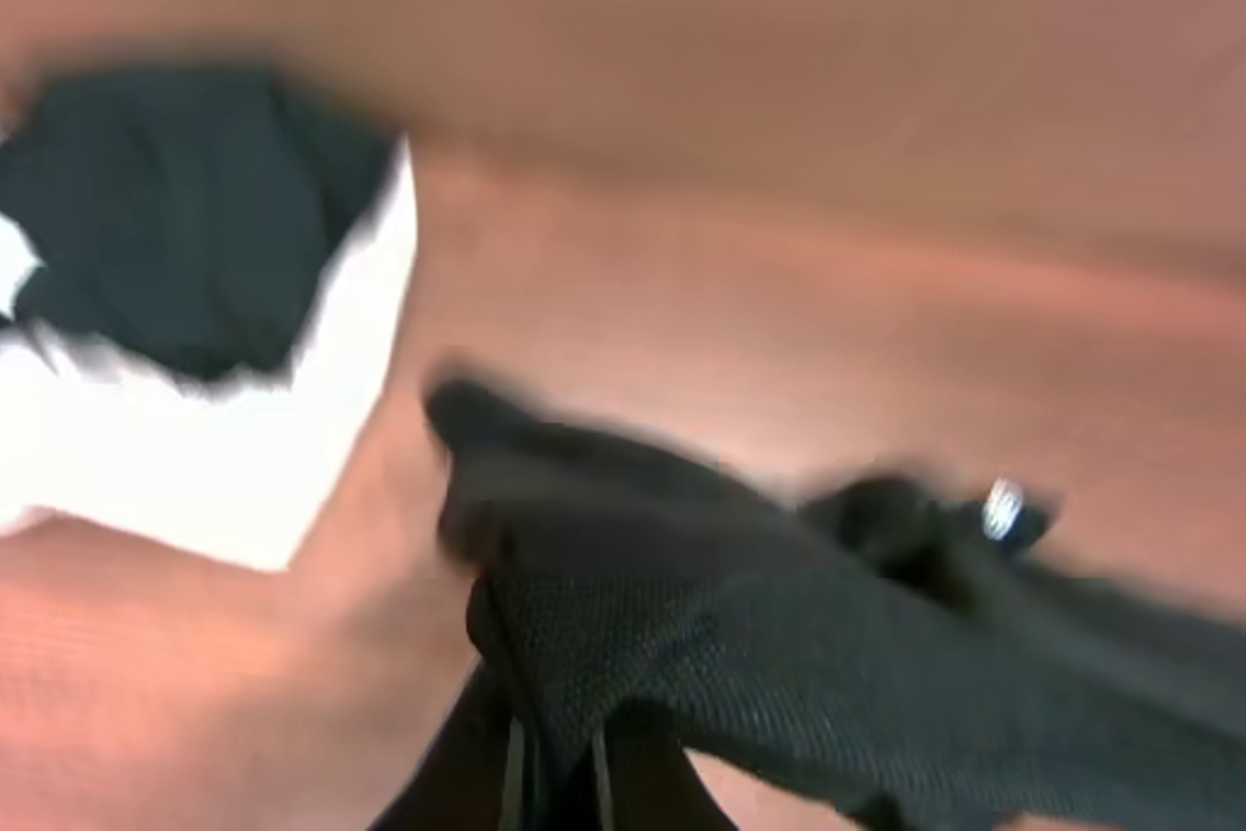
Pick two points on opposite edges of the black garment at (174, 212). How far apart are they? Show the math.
True size: about 19.0 cm
Edge pixels: (18, 128), (315, 289)
Size in pixels = sqrt((315 - 18)^2 + (289 - 128)^2) = 338 px
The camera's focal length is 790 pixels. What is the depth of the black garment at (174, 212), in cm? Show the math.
Distance from the camera = focal length * true size / size in pixels = 790 * 19.0 / 338 = 44.4 cm
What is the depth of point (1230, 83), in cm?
45.4
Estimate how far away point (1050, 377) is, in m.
0.618
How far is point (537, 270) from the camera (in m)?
0.612
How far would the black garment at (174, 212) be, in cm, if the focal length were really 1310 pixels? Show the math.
Distance from the camera = focal length * true size / size in pixels = 1310 * 19.0 / 338 = 73.6 cm
